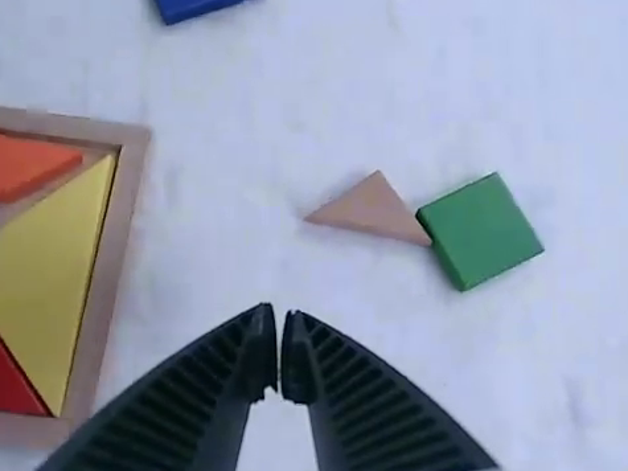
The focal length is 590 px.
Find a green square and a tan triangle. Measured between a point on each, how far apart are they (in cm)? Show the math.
Green square: pixel (480, 232), depth ≈ 22.2 cm
Tan triangle: pixel (370, 208), depth ≈ 22.3 cm
Gap in the image plane ≈ 4.2 cm
Depth gap = 22.3 - 22.2 = 0.1 cm
Straight-line distance = sqrt(gap in the image plane^2 + depth gap^2) = sqrt(4.2^2 + 0.1^2) = 4.2 cm
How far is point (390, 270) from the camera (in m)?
0.225
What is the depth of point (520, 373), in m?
0.219
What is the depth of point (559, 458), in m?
0.214
